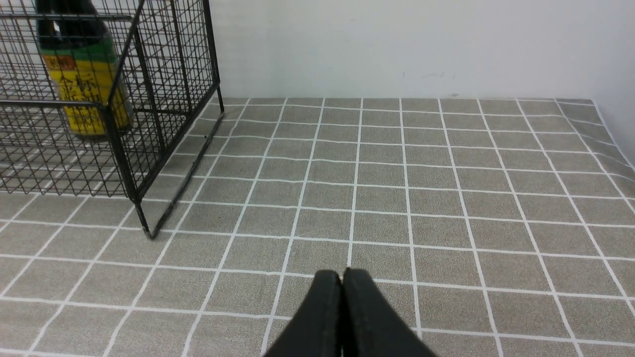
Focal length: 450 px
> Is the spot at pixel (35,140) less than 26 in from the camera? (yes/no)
Yes.
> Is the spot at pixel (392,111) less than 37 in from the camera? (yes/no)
Yes.
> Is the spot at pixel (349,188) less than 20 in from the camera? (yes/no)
Yes.
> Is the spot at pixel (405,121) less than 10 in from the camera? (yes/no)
No.
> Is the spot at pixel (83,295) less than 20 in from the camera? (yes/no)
Yes.
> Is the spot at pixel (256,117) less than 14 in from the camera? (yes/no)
No.
